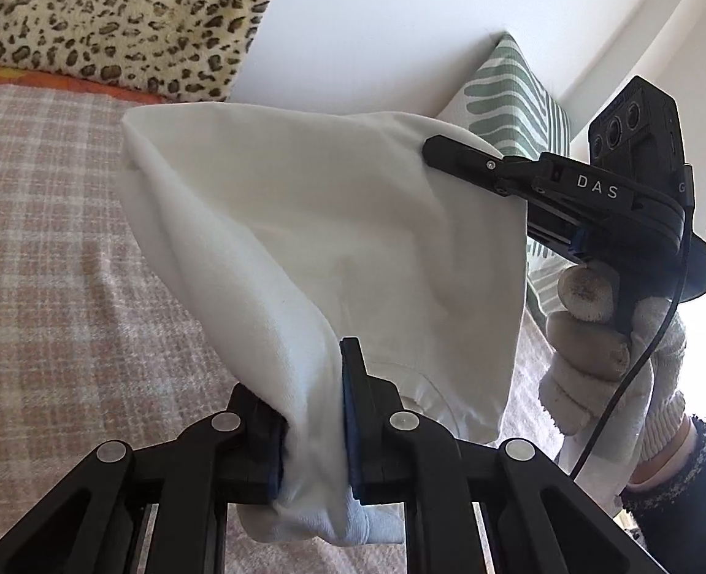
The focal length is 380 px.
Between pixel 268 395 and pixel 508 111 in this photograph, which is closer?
pixel 268 395

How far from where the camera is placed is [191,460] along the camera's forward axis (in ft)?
0.215

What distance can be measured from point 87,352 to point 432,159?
22.5cm

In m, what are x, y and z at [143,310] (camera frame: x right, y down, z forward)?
(-0.138, 0.019, 0.223)

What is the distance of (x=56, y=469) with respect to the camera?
0.132m

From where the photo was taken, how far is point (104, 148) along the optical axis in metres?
0.283

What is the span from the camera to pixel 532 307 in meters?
0.701

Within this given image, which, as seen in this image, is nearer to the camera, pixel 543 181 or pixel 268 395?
pixel 268 395

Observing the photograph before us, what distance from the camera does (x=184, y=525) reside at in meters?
0.050

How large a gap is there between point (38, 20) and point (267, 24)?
0.360m

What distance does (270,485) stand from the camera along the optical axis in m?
0.069

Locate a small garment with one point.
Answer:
(310, 237)

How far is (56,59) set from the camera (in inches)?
10.89

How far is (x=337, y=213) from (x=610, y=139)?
0.178 metres

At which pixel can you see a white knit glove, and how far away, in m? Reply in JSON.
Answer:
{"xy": [611, 353], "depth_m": 0.159}

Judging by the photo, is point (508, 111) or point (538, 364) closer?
point (538, 364)

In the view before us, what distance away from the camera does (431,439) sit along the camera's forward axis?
7.5 cm

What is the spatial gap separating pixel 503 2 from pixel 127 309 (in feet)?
3.061

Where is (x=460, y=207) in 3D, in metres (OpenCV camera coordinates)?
(0.057, -0.040, 0.190)
